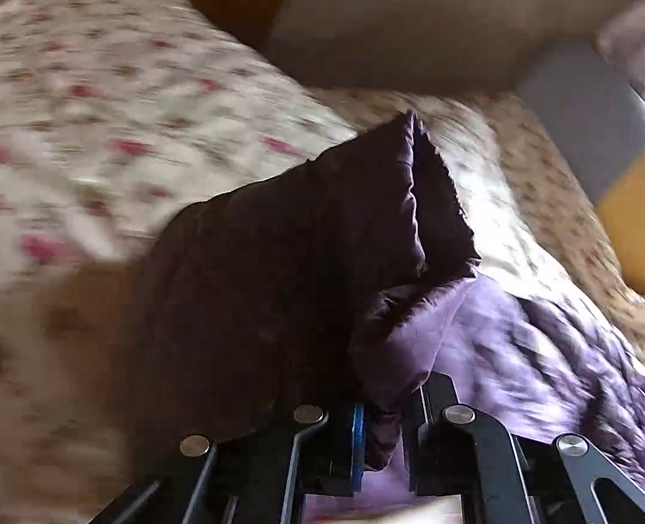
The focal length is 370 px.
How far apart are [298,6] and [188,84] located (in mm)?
1309

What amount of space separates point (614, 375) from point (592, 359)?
0.062 meters

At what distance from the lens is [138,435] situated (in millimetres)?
144

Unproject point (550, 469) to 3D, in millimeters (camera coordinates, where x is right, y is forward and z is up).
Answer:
(45, 56, -44)

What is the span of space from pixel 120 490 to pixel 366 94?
0.695 meters

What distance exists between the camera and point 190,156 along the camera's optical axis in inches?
10.20

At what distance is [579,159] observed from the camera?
74.3cm

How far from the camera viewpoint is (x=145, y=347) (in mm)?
166

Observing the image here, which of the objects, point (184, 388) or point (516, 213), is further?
point (516, 213)

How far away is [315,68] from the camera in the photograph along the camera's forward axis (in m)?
1.362

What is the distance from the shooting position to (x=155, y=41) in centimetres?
32.8

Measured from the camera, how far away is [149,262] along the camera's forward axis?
7.79 inches

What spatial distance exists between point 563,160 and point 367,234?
2.923 feet

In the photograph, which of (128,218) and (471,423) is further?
(128,218)

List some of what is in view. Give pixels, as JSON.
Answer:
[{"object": "jacket", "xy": [310, 273]}]

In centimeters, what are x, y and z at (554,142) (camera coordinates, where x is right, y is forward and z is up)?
(57.4, 75.9, 30.6)

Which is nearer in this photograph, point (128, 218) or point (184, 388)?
point (184, 388)

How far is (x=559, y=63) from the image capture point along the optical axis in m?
0.689
